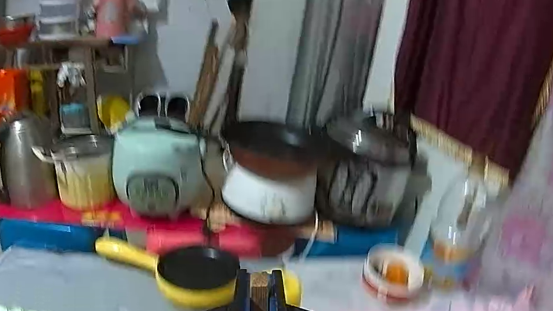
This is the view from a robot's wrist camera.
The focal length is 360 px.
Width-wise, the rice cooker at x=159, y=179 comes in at 20 cm.
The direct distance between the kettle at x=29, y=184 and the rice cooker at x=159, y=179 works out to 35 cm.
